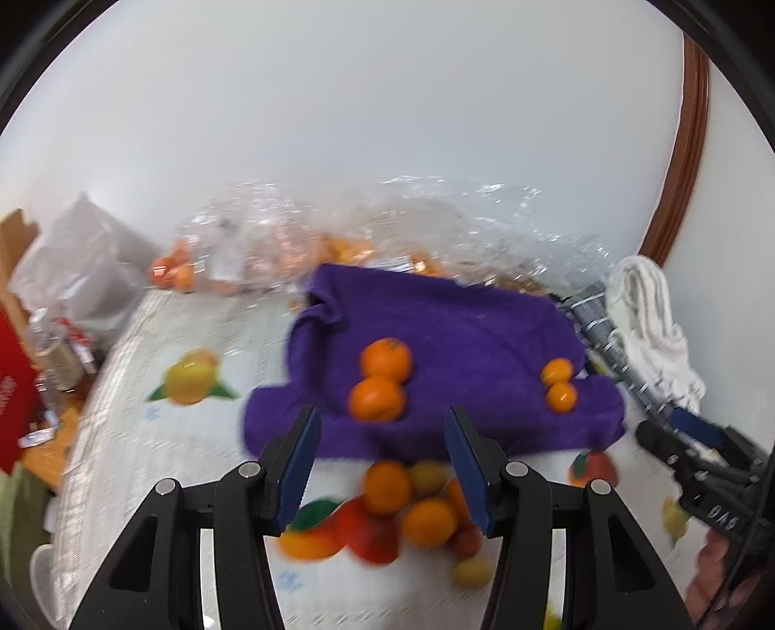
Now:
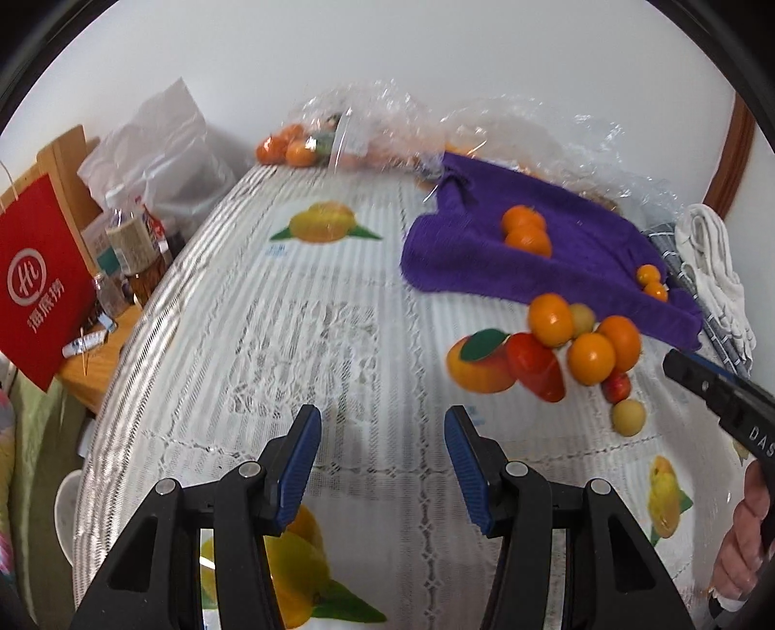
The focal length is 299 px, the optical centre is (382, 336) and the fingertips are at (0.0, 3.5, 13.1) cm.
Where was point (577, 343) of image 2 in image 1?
[413, 510]
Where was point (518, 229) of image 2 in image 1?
[367, 379]
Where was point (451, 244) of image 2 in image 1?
[277, 427]
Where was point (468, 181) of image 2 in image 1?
[332, 312]
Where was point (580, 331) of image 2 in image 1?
[422, 494]
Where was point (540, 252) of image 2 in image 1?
[382, 415]
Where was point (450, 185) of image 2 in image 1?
[303, 329]
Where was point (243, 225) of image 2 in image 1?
[133, 376]
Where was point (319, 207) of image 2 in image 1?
[189, 358]
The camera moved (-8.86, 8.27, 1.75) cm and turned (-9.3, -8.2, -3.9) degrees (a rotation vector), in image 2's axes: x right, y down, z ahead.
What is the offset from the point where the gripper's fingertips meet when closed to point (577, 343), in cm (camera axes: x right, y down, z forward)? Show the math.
Match in image 1: (413, 510)
Lens distortion: too large to triangulate
Depth by eye ≈ 16.1 cm
Right of the camera ≈ 12.4 cm
Down from the camera ≈ 0.5 cm
Offset = (right, down, depth) - fingertips = (12.4, 0.5, 16.1) - (0.0, 3.5, 13.1) = (12.4, -3.0, 3.0) cm
Would the fingertips close on that exact spot? no
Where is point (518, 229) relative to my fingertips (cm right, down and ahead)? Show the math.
Match in image 1: (367, 379)
Lens distortion: too large to triangulate
Depth by eye ≈ 20.1 cm
Right of the camera ≈ 10.4 cm
Down from the camera ≈ -8.2 cm
Offset = (right, down, depth) - fingertips = (10.4, -8.2, 20.1) - (0.0, 3.5, 13.1) = (10.4, -11.7, 7.0) cm
Would the fingertips close on that exact spot? no
